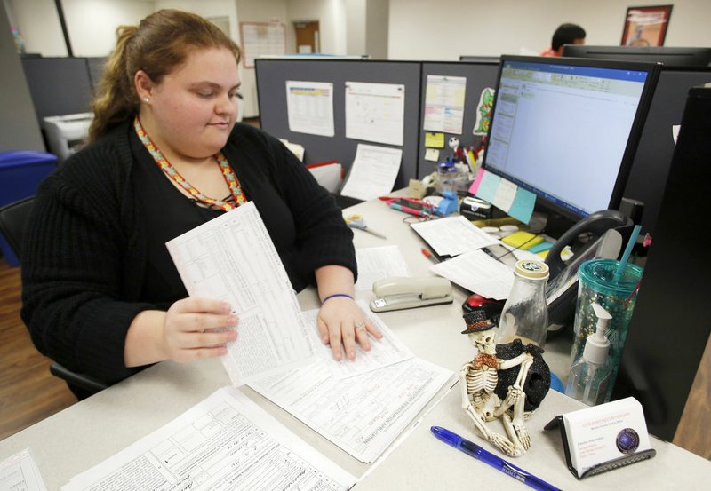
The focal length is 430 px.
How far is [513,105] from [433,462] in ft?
3.23

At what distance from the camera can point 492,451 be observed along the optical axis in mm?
529

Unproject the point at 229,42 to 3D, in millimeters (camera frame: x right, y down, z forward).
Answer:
(-274, -443, 925)

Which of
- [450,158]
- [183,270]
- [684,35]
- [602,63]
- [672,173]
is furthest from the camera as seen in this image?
[684,35]

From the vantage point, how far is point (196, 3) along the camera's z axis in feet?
24.9

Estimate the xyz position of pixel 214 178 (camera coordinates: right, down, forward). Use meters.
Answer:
(-0.32, -0.15, 0.98)

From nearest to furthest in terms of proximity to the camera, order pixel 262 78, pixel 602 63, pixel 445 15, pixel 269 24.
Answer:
pixel 602 63
pixel 262 78
pixel 445 15
pixel 269 24

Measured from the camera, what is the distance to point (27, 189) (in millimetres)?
2695

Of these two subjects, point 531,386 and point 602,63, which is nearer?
point 531,386

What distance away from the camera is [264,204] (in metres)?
1.01

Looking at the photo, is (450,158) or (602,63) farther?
(450,158)

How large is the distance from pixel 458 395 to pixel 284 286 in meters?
0.31

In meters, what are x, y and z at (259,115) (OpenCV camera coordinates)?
(-0.48, -0.66, 2.15)

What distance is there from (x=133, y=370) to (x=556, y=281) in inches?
31.4

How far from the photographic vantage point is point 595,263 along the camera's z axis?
63 cm

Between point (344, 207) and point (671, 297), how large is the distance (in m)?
1.34

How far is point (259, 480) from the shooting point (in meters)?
0.51

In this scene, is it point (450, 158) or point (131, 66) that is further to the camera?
point (450, 158)

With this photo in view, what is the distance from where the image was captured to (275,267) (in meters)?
0.68

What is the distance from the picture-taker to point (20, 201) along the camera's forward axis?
1.03 meters

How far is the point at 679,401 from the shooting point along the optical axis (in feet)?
1.64

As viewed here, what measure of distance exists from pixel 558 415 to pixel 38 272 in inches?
33.0

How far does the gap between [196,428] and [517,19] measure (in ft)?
18.1
